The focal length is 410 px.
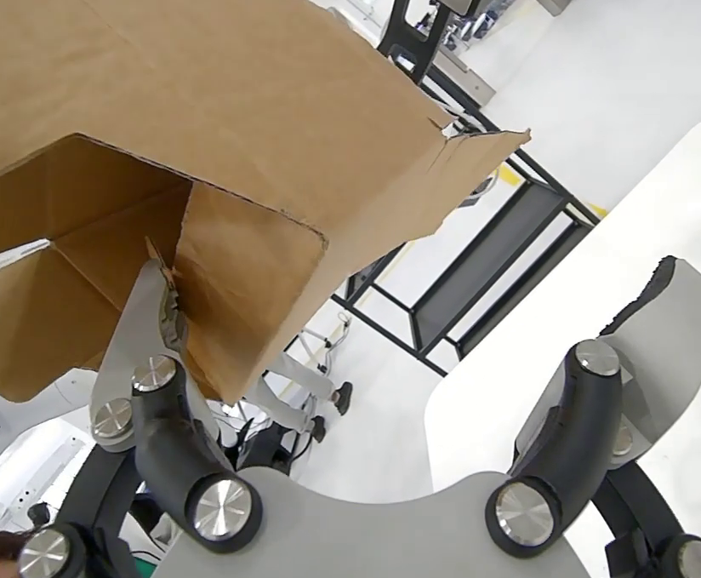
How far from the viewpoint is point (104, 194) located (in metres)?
0.134

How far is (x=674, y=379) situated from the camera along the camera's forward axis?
0.234ft

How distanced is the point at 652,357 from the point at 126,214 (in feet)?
0.519

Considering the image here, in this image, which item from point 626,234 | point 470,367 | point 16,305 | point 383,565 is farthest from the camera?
point 470,367

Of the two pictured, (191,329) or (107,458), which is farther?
(191,329)

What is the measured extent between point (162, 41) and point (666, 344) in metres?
0.115

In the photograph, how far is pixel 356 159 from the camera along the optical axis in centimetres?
8.7

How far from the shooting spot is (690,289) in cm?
7.6

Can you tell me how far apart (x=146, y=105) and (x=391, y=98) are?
0.061 metres

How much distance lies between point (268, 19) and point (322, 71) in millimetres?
20

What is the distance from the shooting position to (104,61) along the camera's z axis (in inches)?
2.83

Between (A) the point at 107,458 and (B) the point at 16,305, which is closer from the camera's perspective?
(A) the point at 107,458

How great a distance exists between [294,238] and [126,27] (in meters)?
0.053

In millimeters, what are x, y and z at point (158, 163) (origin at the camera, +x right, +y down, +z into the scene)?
(-31, -20, 67)

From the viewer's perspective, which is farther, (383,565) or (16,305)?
(16,305)

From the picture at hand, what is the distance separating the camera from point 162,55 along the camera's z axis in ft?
0.254

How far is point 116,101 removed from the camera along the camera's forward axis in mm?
69

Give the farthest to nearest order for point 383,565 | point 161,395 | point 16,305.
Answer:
point 16,305, point 161,395, point 383,565

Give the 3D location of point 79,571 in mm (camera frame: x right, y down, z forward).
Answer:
(-40, 42, 69)

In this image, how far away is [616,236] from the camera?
489 millimetres

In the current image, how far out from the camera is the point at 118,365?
102 millimetres

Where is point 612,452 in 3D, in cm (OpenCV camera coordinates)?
(4.3, 2.8, 6.7)

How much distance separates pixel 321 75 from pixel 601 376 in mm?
89
